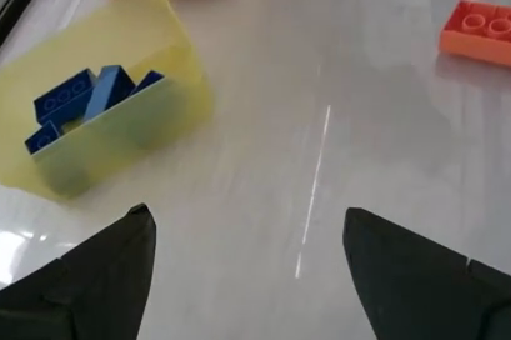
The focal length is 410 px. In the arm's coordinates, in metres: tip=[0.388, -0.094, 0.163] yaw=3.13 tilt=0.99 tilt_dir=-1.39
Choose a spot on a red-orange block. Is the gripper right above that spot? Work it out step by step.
Red-orange block: pixel (501, 28)
Where the gripper would land: (307, 334)
Error right in the image ≈ 0.152 m
Error up in the image ≈ 0.171 m
Image right, in the arm's axes = (cos(yaw), sin(yaw)) = (cos(3.13), sin(3.13)) = (-1.000, 0.012)
Image up, in the arm's axes = (-sin(yaw), cos(yaw)) = (-0.012, -1.000)
Move = error right × image right + error up × image up = 0.152 × (-1.000, 0.012) + 0.171 × (-0.012, -1.000) = (-0.154, -0.169) m
Goal = tip + move = (0.388, -0.094) + (-0.154, -0.169) = (0.234, -0.263) m
Length of the move = √((-0.154)² + (-0.169)²) = 0.229 m
Lined up (within 0.02 m)? 0.229 ≥ 0.02, so no
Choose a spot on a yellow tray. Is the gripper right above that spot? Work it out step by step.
Yellow tray: pixel (124, 131)
Where the gripper would land: (307, 334)
Error right in the image ≈ -0.117 m
Error up in the image ≈ 0.144 m
Image right, in the arm's axes = (cos(yaw), sin(yaw)) = (cos(3.13), sin(3.13)) = (-1.000, 0.012)
Image up, in the arm's axes = (-sin(yaw), cos(yaw)) = (-0.012, -1.000)
Move = error right × image right + error up × image up = -0.117 × (-1.000, 0.012) + 0.144 × (-0.012, -1.000) = (0.115, -0.145) m
Goal = tip + move = (0.388, -0.094) + (0.115, -0.145) = (0.503, -0.239) m
Length of the move = √(0.115² + (-0.145)²) = 0.185 m
Lined up (within 0.02 m)? 0.185 ≥ 0.02, so no
